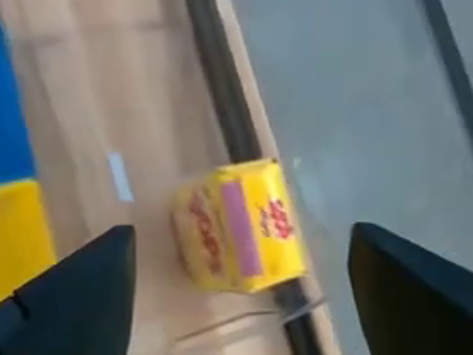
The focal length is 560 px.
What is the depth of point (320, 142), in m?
1.476
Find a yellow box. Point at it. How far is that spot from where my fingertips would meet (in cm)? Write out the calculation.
Where the fingertips would meet: at (255, 256), depth ≈ 10.9 cm
Yellow box: at (238, 238), depth ≈ 31.2 cm
Ahead = object depth − fingertip depth = 31.2 − 10.9 = 20.3 cm
Right of the fingertips ≈ 1.0 cm
Down from the fingertips ≈ 2.4 cm
Total distance = √(ahead² + right² + down²) = √(20.3² + 1.0² + 2.4²) = 20.5 cm
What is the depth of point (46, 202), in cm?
41.1
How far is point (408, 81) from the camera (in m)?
1.613
